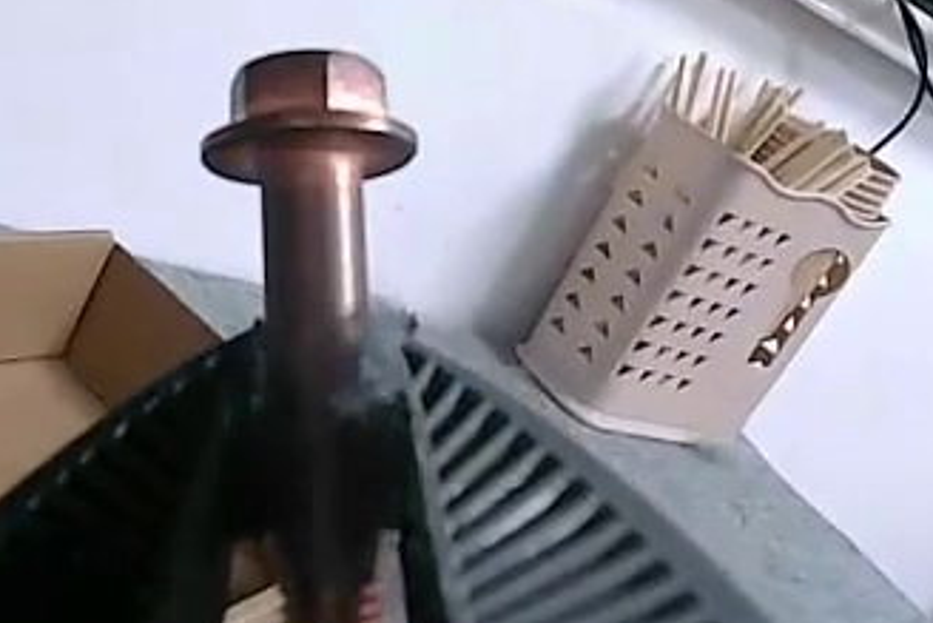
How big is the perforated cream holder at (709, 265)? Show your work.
True span: about 15.1 cm
Edges: (620, 430), (767, 173)
Span in the image = sqrt((767 - 620)^2 + (430 - 173)^2) = 296 px
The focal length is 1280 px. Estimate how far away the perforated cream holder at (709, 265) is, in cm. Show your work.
Distance from the camera = focal length * true span / span in the image = 1280 * 15.1 / 296 = 65.3 cm
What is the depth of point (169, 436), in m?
0.112
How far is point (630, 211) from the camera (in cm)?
64.6
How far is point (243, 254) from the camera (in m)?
0.586
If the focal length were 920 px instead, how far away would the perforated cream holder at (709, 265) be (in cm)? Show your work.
Distance from the camera = focal length * true span / span in the image = 920 * 15.1 / 296 = 46.9 cm
